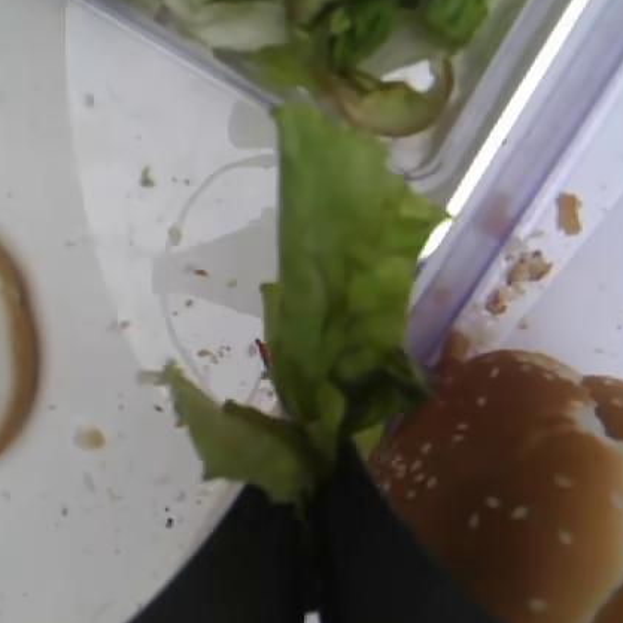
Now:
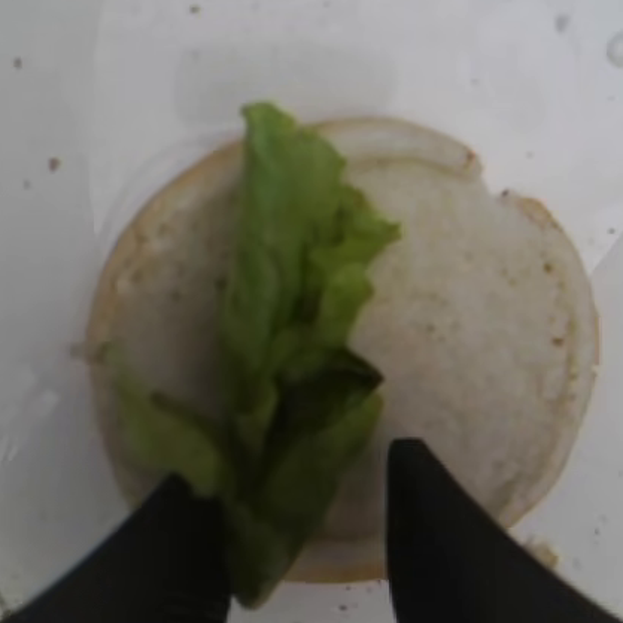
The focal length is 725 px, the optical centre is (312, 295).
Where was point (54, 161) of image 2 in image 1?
out of view
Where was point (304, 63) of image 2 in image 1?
out of view
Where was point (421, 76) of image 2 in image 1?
out of view
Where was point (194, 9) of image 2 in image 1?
out of view
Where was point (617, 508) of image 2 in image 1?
[122, 385]
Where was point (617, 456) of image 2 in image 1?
[101, 347]
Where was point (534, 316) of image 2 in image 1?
out of view
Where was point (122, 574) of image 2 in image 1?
on the gripper
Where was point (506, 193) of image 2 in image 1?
out of view
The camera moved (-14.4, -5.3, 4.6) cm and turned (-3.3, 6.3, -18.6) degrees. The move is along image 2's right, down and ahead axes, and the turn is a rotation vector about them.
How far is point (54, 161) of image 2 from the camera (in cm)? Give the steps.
Same point in image 1: out of view, so can't triangulate
Depth ≈ 13.2 cm
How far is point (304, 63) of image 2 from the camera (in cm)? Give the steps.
Same point in image 1: out of view, so can't triangulate
Depth ≈ 12.9 cm
